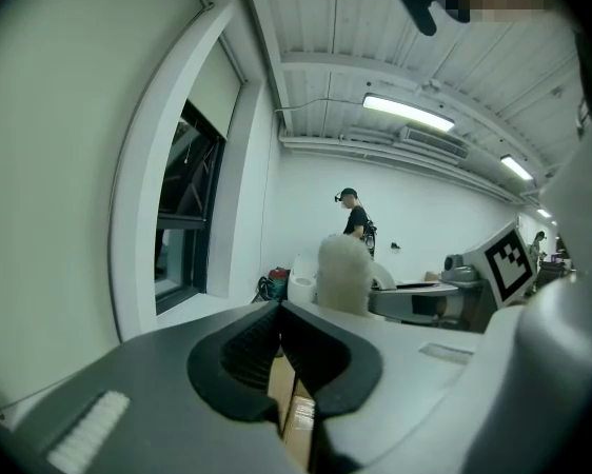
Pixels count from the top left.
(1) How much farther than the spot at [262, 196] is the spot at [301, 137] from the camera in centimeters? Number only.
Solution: 33
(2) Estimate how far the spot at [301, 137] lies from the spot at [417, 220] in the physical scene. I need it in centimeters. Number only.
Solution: 260
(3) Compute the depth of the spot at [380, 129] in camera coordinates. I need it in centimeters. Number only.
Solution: 211
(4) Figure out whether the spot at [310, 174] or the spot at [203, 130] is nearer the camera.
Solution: spot at [203, 130]
